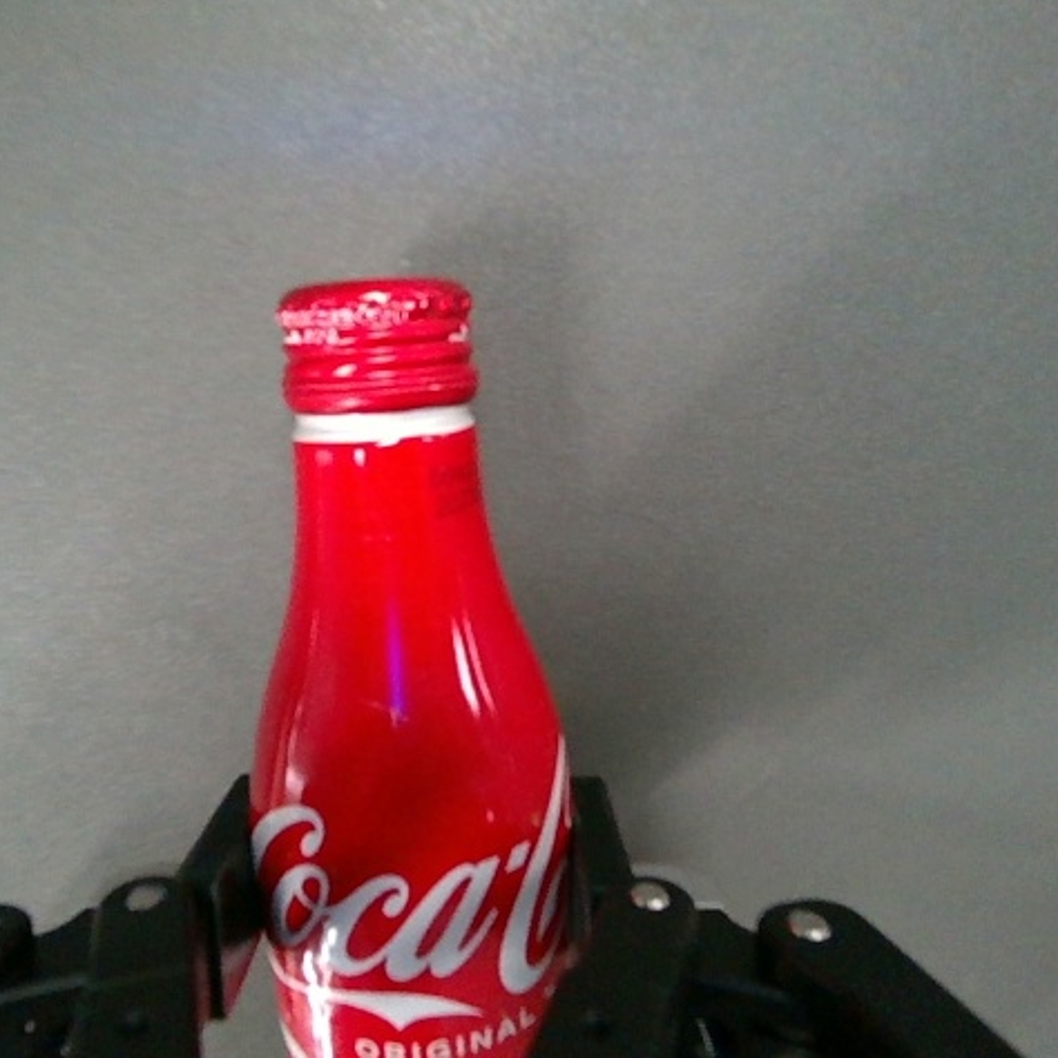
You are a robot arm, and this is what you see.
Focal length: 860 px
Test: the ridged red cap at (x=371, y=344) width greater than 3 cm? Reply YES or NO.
NO

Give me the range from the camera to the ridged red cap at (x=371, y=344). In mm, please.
approx. 109 mm

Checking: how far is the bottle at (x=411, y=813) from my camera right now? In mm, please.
approx. 112 mm

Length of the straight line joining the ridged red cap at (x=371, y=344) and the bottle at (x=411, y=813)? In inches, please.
approx. 2.4 in

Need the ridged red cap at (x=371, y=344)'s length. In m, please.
approx. 0.024 m

